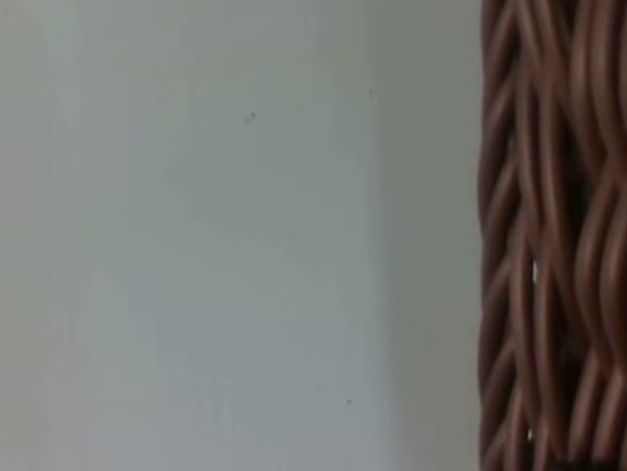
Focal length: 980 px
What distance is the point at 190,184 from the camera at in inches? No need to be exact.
about 11 in

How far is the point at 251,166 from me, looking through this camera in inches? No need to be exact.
about 11 in

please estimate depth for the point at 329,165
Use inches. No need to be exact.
about 11 in

